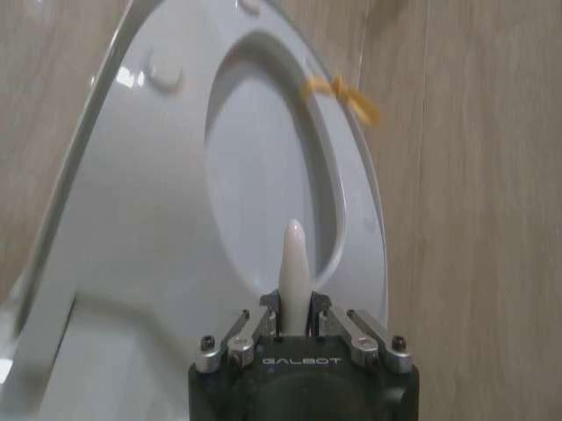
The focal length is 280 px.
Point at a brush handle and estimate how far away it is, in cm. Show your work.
Location: (292, 262)
Edges: (280, 277), (310, 277)
Apparent span = 310 - 280 = 30 px
Real span: about 2.0 cm
Distance = focal length * real span / apparent span = 280 * 2.0 / 30 = 18.7 cm
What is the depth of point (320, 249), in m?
0.401
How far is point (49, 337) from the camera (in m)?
0.203
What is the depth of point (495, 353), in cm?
52.7
